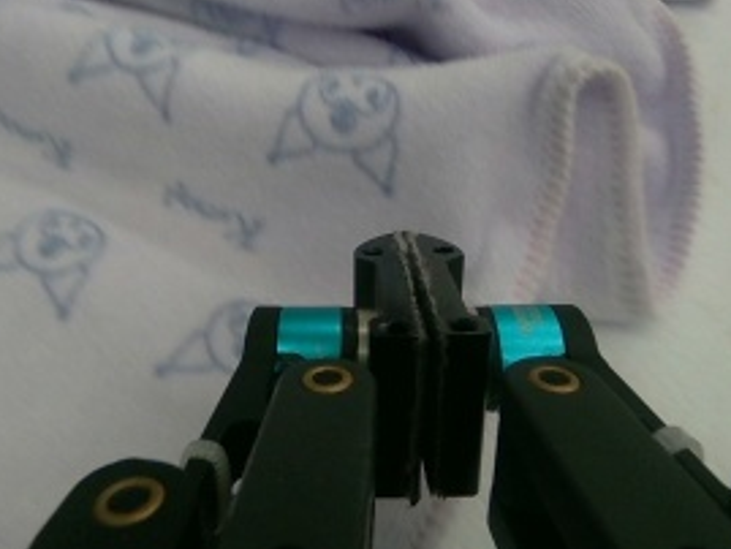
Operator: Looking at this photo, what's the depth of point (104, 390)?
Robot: 12.0 cm
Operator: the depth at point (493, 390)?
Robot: 8.1 cm
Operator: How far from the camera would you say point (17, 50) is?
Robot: 15.0 cm
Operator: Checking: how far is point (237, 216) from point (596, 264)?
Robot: 8.3 cm
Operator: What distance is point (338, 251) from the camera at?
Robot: 12.3 cm
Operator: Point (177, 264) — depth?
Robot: 13.5 cm
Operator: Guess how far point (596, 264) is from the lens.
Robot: 14.0 cm
